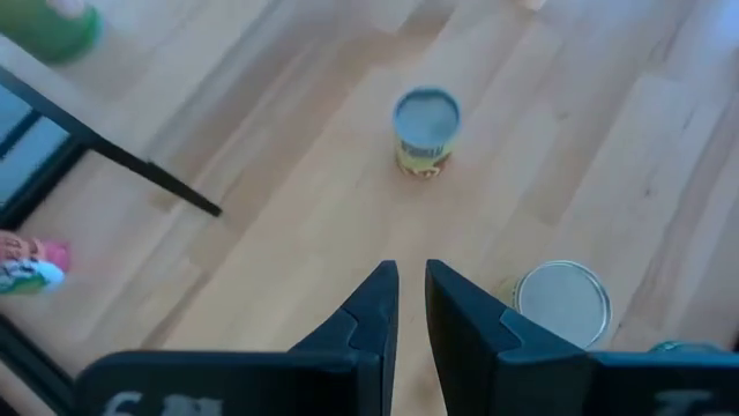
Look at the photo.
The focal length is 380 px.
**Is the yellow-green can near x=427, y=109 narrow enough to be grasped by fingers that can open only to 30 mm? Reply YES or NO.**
NO

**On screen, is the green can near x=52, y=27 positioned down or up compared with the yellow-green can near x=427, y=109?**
up

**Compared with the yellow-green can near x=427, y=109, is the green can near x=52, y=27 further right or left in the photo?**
left

